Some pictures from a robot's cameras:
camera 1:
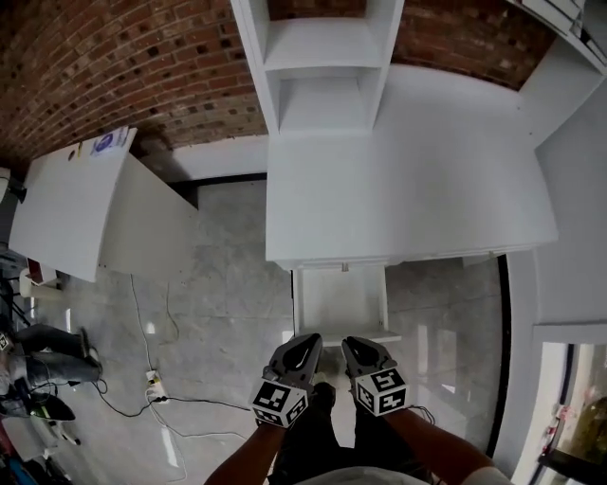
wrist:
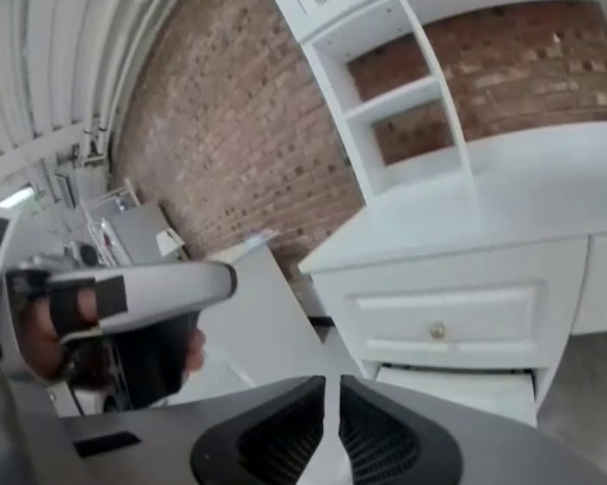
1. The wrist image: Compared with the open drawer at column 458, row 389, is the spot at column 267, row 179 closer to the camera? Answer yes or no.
no
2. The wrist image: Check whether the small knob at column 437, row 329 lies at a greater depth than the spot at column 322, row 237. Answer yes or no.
no
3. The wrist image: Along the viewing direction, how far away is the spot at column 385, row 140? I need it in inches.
30.4 inches
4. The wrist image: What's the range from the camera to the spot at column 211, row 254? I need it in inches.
77.5 inches
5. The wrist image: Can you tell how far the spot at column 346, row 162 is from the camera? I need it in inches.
35.7 inches
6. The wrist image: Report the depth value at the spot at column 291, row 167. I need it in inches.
42.4 inches
